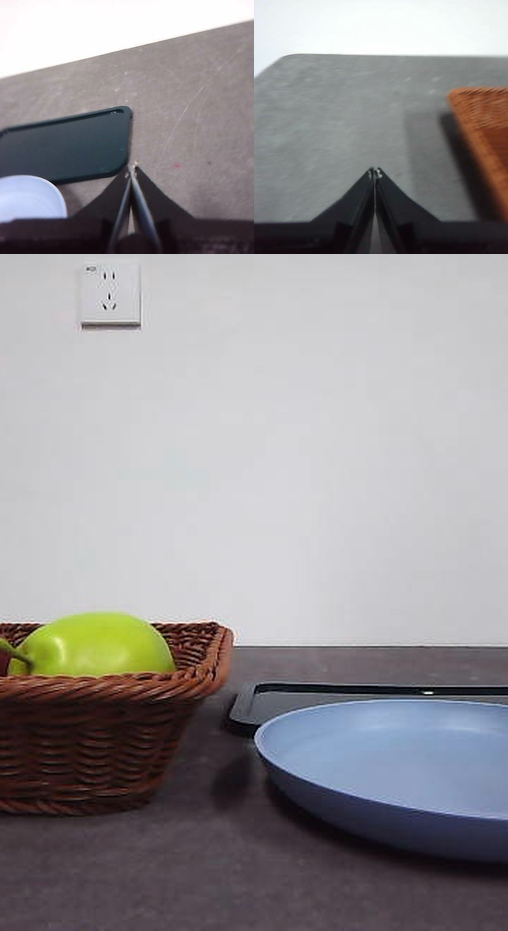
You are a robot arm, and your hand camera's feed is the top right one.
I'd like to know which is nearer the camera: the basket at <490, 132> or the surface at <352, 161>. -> The surface at <352, 161>
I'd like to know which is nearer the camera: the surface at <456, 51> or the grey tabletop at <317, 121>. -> The grey tabletop at <317, 121>
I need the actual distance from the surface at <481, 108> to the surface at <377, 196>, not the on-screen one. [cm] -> 31.9 cm
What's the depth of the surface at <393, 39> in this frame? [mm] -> 712 mm
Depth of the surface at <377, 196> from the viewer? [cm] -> 10.9 cm
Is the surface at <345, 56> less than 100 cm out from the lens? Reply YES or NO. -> YES
